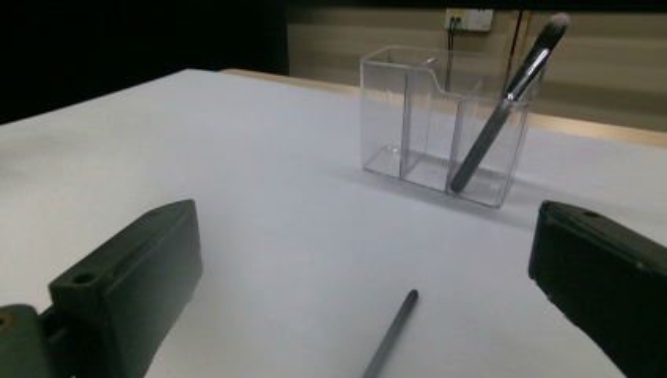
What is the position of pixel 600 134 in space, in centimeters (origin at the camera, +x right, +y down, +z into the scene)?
(31.9, -6.4, 40.5)

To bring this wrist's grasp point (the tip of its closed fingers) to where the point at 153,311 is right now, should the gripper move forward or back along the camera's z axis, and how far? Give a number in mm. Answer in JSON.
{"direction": "back", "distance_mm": 47}

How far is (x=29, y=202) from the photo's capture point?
304 mm

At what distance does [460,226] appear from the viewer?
25.1cm

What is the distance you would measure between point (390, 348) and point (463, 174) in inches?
5.82

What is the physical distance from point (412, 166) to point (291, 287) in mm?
146

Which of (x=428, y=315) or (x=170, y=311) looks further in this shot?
(x=428, y=315)

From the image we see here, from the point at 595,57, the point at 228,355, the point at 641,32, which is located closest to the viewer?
the point at 228,355

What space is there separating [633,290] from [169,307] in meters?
0.089

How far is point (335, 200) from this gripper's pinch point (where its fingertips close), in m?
0.173

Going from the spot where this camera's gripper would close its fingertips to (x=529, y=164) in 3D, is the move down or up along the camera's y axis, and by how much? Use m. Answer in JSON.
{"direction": "up", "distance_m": 0.028}

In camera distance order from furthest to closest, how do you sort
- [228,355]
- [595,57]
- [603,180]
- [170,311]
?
1. [595,57]
2. [603,180]
3. [228,355]
4. [170,311]

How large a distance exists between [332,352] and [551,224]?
13.3cm

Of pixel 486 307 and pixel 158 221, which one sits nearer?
pixel 158 221

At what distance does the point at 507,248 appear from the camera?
0.229 m

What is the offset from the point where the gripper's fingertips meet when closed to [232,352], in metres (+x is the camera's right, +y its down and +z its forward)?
(-0.062, 0.079, 0.066)

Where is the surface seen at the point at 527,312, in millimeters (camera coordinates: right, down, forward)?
(108, 69, 187)

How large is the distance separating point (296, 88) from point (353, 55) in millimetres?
1176

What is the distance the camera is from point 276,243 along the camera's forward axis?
24.5cm

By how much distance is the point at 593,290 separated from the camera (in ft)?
0.225

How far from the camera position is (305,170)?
1.078 ft

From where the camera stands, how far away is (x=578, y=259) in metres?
0.071

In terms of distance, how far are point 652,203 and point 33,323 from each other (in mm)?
357

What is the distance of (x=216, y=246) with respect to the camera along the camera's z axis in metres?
0.246

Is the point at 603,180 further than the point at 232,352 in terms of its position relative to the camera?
Yes

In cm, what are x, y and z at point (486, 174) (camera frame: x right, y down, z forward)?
(11.5, -1.0, 25.4)

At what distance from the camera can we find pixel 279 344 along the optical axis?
18.0 cm
